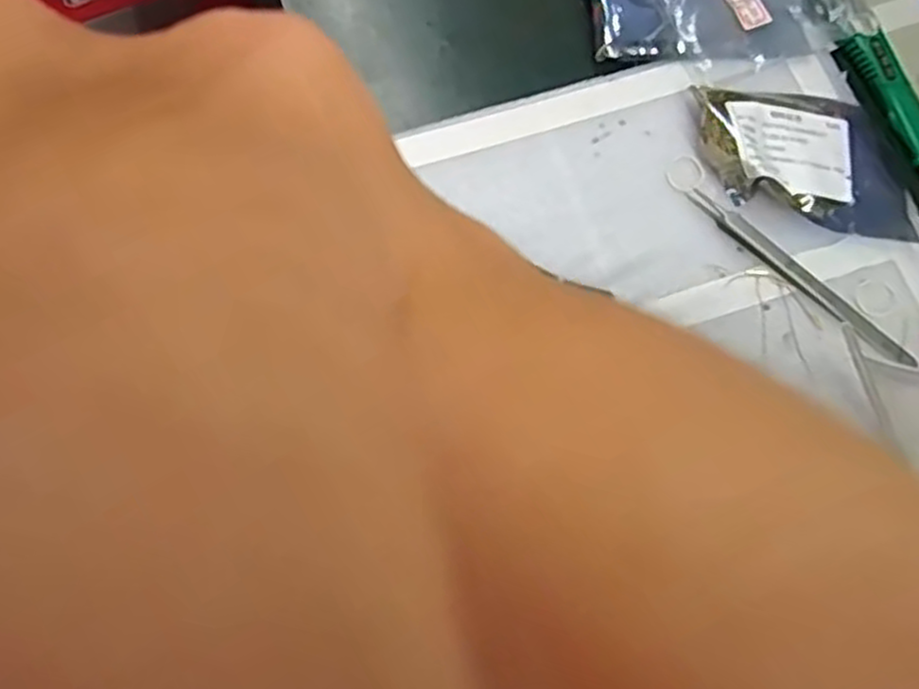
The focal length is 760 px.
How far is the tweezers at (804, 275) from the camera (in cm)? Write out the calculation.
Edge pixels: (688, 189), (908, 366)
Real size parallel to the image plane ≈ 15.3 cm
Apparent size = sqrt((908 - 688)^2 + (366 - 189)^2) = 282 px
Distance from the camera = focal length * real size / apparent size = 760 * 15.3 / 282 = 41.2 cm
